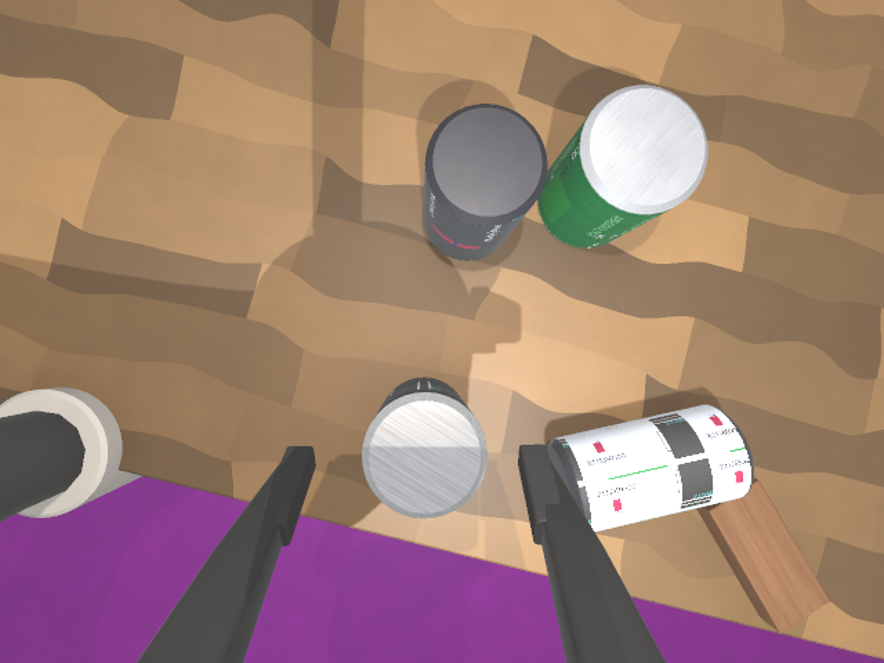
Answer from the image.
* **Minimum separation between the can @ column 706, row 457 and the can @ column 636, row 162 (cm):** 13.0
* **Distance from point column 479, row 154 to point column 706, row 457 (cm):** 23.9
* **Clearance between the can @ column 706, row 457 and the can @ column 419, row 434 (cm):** 5.8
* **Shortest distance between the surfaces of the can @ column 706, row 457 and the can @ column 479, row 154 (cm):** 14.1
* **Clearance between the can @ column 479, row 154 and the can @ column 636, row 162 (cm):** 2.3
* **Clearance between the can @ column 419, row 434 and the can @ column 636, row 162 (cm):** 14.0
